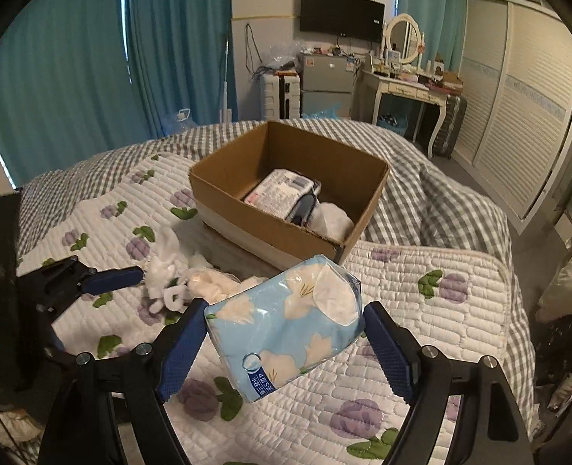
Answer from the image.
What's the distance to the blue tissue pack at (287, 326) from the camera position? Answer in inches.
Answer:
roughly 4.1 in
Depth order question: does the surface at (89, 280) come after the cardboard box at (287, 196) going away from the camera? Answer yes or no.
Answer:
no
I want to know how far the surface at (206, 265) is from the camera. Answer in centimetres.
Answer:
roughly 28.6 cm
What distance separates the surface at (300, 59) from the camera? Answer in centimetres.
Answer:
roughly 137.5 cm
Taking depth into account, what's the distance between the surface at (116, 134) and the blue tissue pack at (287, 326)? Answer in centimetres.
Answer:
roughly 193.3 cm
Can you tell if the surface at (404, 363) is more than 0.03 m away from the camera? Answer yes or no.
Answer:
yes
